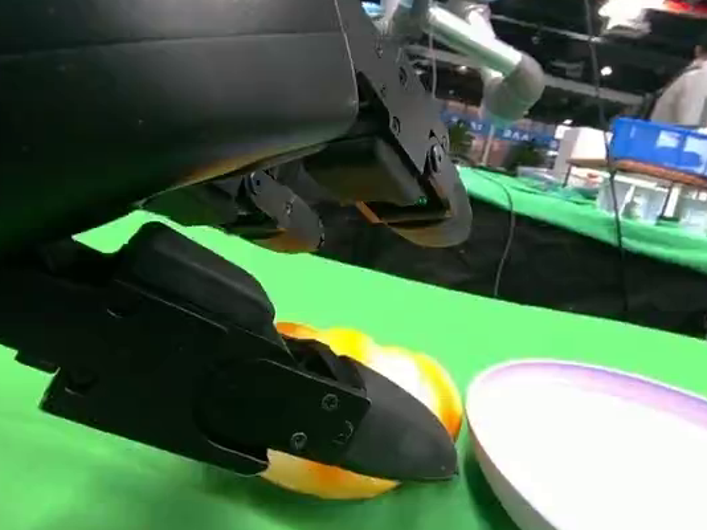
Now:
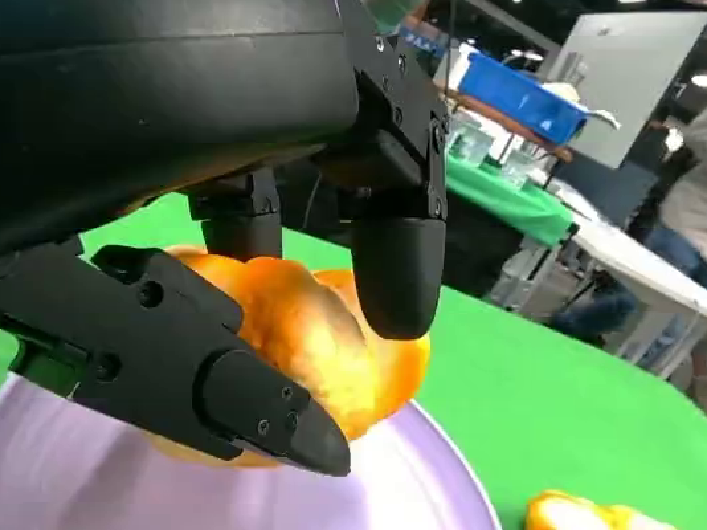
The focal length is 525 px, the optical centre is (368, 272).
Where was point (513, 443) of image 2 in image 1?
out of view
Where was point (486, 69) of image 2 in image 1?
[636, 131]
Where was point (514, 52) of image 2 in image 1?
hidden
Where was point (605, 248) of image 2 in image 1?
out of view
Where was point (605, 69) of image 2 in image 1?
out of view
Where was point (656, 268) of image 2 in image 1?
out of view
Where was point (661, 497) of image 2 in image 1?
out of view
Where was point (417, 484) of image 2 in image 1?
out of view
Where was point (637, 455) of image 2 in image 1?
out of view
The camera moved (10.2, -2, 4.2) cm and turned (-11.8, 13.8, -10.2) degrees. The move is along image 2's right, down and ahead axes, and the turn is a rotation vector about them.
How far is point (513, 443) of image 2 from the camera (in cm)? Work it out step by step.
In image 1: out of view, so can't triangulate
Depth ≈ 33.4 cm
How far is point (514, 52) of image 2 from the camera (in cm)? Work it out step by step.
In image 1: hidden, so can't triangulate
Depth ≈ 583.6 cm
